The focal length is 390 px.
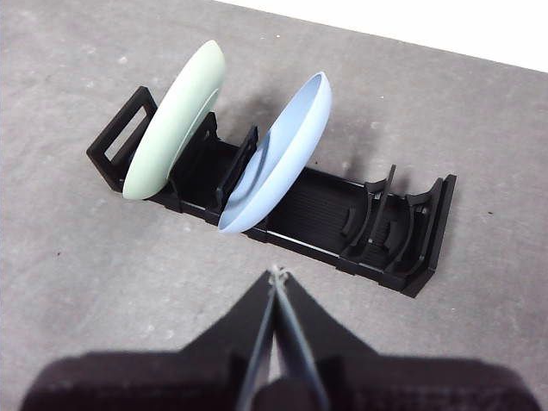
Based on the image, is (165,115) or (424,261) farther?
(424,261)

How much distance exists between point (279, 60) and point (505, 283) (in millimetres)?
449

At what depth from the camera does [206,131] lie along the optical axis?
48.5 cm

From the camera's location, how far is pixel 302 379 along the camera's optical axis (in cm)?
8.5

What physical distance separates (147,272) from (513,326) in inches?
15.90

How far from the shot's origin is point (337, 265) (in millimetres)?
443

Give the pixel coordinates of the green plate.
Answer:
(174, 118)

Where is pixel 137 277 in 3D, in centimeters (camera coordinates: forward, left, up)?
(45.2, 15.7, -8.4)

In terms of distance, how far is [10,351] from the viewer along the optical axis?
415mm

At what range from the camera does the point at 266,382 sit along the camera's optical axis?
0.370 ft

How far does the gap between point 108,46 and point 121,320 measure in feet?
1.536

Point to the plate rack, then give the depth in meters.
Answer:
(403, 231), 0.447 meters

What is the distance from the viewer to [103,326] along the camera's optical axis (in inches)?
16.76

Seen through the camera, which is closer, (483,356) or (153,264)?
(483,356)

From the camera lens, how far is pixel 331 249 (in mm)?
449

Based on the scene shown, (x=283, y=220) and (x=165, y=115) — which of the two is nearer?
(x=165, y=115)

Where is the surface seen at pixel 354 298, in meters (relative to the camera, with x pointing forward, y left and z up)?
(0.430, -0.089, -0.103)

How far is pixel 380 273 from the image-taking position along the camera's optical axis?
424 millimetres

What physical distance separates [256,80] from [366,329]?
0.400m

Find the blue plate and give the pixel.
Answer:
(278,153)
